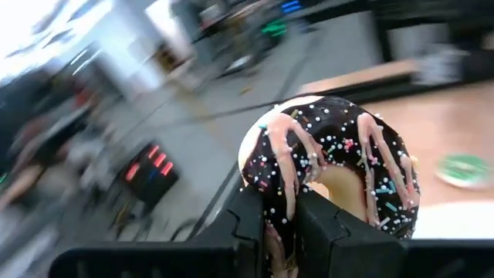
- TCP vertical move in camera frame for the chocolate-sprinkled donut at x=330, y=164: up
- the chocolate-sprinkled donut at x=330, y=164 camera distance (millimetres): 96
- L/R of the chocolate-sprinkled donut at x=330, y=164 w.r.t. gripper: right
